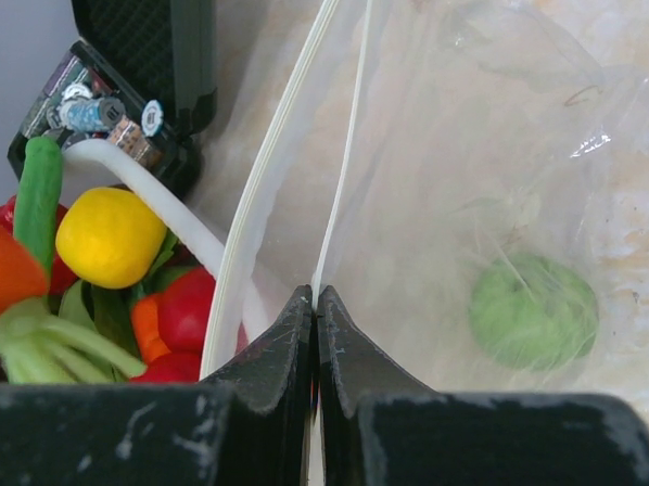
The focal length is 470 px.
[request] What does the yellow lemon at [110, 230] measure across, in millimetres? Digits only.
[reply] 74
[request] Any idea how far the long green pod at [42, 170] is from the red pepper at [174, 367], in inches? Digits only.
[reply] 8.5
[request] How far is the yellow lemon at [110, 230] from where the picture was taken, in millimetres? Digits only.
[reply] 340
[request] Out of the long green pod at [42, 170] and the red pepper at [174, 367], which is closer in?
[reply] red pepper
